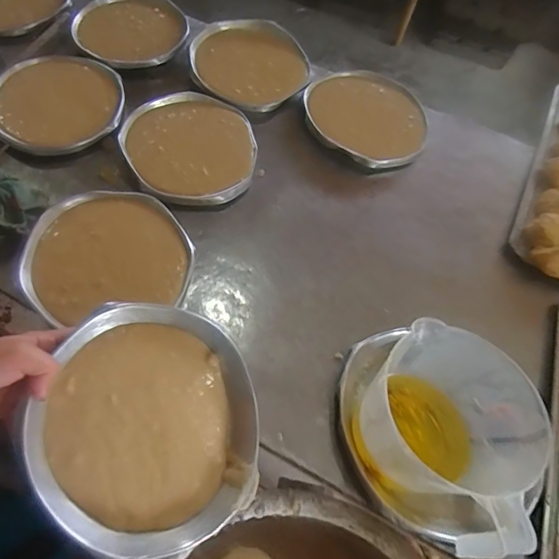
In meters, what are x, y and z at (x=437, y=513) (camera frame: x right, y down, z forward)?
(0.143, 0.216, 0.501)

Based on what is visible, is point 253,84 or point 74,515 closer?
point 74,515

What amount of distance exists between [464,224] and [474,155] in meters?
0.136

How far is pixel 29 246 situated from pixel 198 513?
335 millimetres

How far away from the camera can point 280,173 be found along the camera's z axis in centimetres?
65.7

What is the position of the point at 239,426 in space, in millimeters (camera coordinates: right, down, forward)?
(-42, 136, 455)

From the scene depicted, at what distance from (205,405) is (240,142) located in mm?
377

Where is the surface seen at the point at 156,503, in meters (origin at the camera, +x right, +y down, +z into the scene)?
(-0.106, 0.185, 0.400)

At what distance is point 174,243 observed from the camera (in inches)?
21.52

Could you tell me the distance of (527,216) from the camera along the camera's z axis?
0.700 m

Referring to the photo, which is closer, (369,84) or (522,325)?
(522,325)

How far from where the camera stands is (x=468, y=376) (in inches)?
18.90

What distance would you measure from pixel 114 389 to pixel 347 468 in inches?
9.78

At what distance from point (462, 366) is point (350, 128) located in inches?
15.87

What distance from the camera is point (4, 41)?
67.5cm

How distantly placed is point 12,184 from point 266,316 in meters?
0.360

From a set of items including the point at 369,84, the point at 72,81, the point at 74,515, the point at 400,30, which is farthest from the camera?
the point at 400,30

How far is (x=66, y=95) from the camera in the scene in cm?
60.3

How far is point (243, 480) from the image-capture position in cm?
42.1

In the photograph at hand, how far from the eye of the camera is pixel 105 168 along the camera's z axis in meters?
0.593

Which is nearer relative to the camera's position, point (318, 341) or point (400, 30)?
point (318, 341)

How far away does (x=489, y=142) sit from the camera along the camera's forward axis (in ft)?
2.528

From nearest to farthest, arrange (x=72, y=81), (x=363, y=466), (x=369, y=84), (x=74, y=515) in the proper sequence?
(x=74, y=515)
(x=363, y=466)
(x=72, y=81)
(x=369, y=84)
